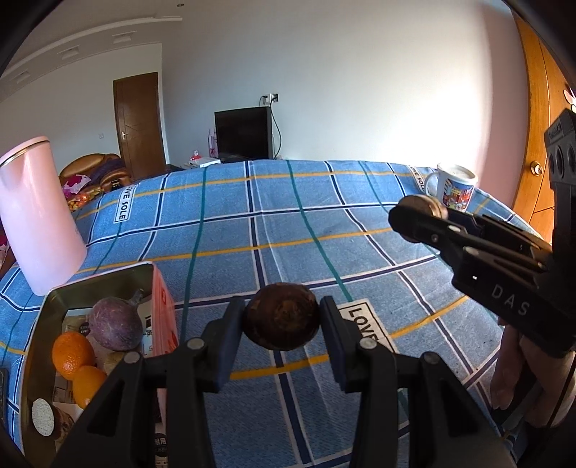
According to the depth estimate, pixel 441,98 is 68.1 cm from the camera.
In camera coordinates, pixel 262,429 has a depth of 10.4 cm.
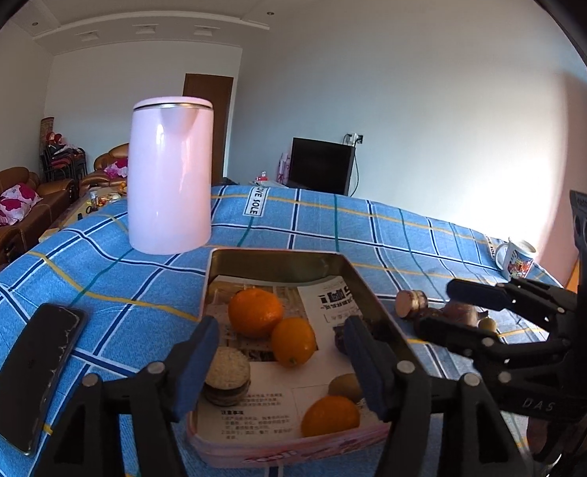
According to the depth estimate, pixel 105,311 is 17.5 cm from the camera.
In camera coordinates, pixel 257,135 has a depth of 318.1 cm.
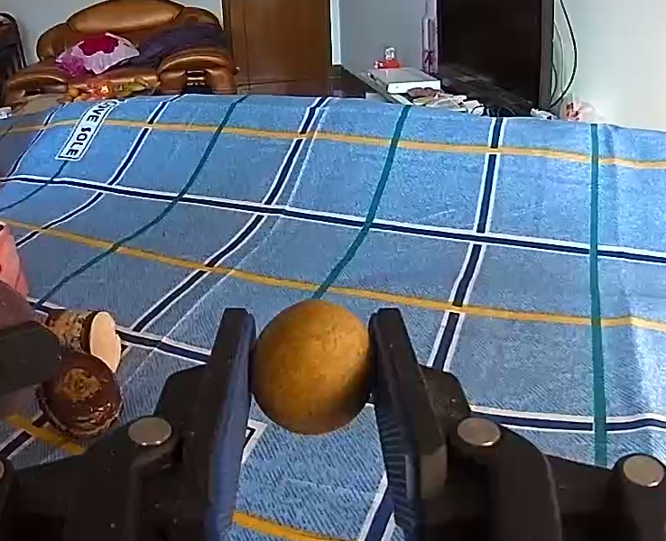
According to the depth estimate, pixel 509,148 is 39.0 cm from the camera.
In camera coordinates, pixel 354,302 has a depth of 31.0 cm.
